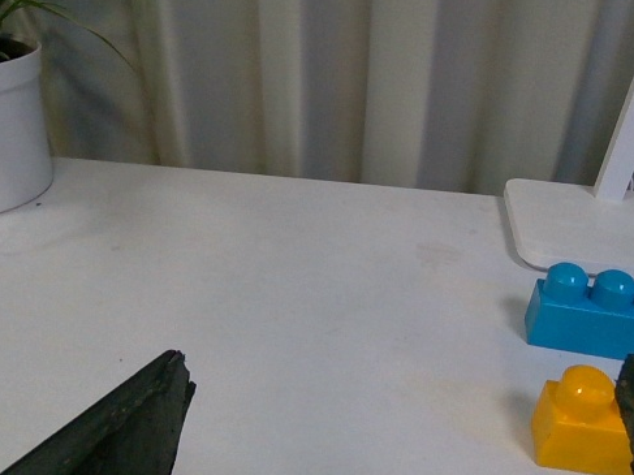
> Which of the surface at x=415, y=253 and the yellow block at x=583, y=420 is at the greater distance from the camera?
surface at x=415, y=253
> I need to know which is nearer the camera, the surface at x=458, y=381 or the surface at x=520, y=197.
surface at x=458, y=381
> Determine the distance from the yellow block at x=583, y=420 to the surface at x=520, y=339. In cm, please. No need to be exact. Just the number.
12
> Looking at this photo, what's the depth of the surface at x=594, y=1 (cm)? No need to be exact. Just the number.
51
> Depth of the surface at x=73, y=391 from the viewer (cm)? No need to be exact. Just the number.
33
> Which one is farther, camera-wise: the surface at x=363, y=78 or the surface at x=520, y=339?
surface at x=363, y=78
